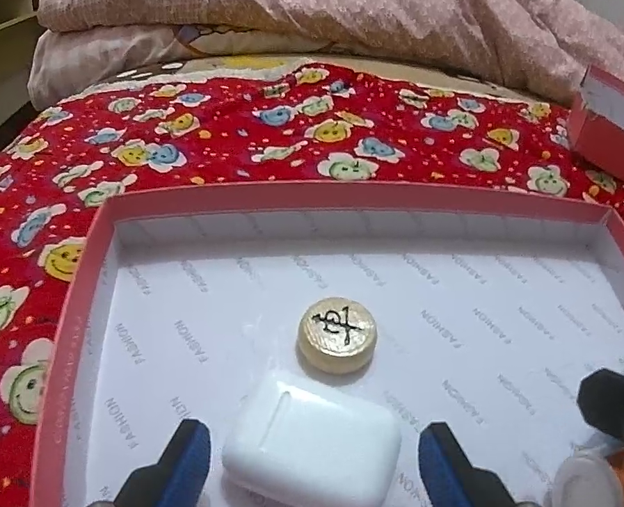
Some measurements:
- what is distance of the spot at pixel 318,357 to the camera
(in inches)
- The depth is 6.2 in.
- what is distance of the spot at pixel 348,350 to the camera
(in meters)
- Its depth is about 0.157 m.
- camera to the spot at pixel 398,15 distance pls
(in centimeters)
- Looks like 58.0 cm.
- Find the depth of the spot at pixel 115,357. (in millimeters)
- Roughly 158 mm.
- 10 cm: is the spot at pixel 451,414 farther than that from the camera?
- Yes
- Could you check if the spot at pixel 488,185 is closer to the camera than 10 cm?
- No
